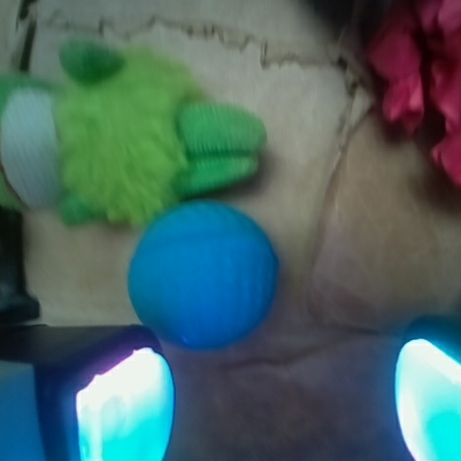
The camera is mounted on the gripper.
To guide a person at the camera from the blue ball to the green plush toy, do I say go left or right? -> left
Viewed upside down, would the green plush toy look lower in the photo than the blue ball? -> yes
Splitting the image down the middle, would the right piece hold more or less of the green plush toy than the left piece? -> less
